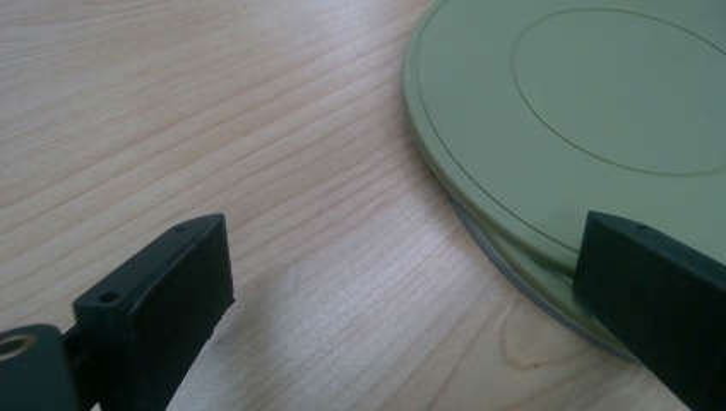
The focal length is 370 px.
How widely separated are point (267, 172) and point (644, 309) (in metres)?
0.111

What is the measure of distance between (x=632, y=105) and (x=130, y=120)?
178 mm

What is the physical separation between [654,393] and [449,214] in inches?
2.77

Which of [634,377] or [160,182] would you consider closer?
[634,377]

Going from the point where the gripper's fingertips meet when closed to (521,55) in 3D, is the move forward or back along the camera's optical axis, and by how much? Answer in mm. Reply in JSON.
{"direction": "forward", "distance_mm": 20}

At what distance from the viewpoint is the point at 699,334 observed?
0.062 m

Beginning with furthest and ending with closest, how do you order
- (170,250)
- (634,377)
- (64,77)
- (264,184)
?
1. (64,77)
2. (264,184)
3. (634,377)
4. (170,250)

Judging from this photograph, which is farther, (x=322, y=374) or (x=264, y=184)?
(x=264, y=184)

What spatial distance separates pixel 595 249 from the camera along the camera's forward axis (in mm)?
82

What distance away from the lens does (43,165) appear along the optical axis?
13.2 centimetres

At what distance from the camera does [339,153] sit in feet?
0.443

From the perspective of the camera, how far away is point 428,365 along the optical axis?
9.9cm

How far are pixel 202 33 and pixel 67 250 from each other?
0.110 meters

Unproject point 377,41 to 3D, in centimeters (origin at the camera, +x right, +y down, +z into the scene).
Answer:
(0.7, -7.3, 16.6)

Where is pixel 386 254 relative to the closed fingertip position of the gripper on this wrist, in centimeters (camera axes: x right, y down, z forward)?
(-0.3, 0.9, 0.3)

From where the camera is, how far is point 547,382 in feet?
0.318

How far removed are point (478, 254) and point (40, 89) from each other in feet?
0.600

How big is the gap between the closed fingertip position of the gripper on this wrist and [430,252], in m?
0.014

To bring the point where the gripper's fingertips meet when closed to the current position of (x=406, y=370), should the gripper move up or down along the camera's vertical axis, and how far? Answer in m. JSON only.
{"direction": "down", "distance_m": 0.038}

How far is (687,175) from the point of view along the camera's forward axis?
0.103 meters

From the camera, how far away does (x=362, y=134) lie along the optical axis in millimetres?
139

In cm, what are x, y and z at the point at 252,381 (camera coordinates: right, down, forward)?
(-2.9, 4.7, 9.7)

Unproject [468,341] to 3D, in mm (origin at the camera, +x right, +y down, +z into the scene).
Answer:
(30, 38, 102)

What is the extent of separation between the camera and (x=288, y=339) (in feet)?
0.336

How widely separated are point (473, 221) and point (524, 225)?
22 millimetres

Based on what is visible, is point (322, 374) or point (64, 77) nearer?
point (322, 374)

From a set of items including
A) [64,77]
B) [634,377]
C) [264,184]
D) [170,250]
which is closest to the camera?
[170,250]
